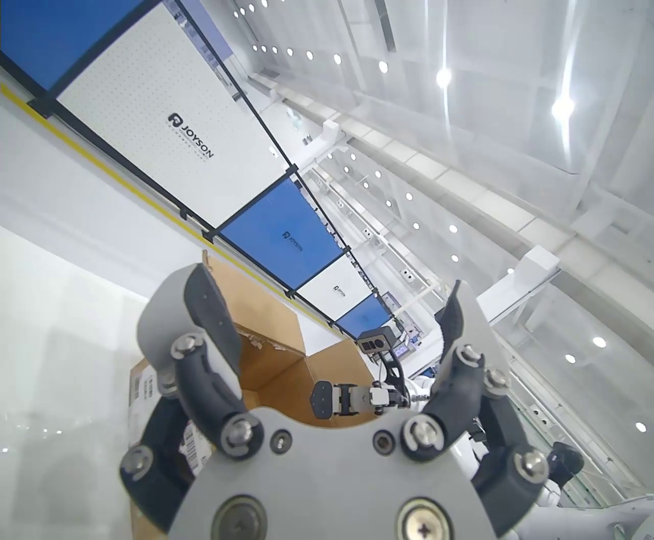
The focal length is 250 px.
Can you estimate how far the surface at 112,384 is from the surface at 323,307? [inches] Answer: Somewhere around 154.1 inches.
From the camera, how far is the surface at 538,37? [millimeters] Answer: The depth is 2980 millimeters.
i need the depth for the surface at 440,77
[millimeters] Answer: It's 4588 millimeters away.
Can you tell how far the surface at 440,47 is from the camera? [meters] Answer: Approximately 4.167 meters.
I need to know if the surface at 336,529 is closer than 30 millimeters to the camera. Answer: no
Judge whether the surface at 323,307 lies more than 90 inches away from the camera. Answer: yes
